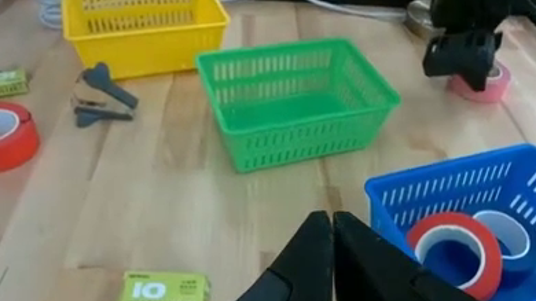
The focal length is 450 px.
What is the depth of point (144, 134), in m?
0.398
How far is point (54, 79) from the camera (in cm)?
44.2
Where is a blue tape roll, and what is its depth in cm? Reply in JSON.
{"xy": [521, 257], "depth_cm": 31.1}
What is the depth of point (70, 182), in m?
0.349
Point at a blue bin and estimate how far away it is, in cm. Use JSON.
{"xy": [509, 180], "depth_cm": 35.9}
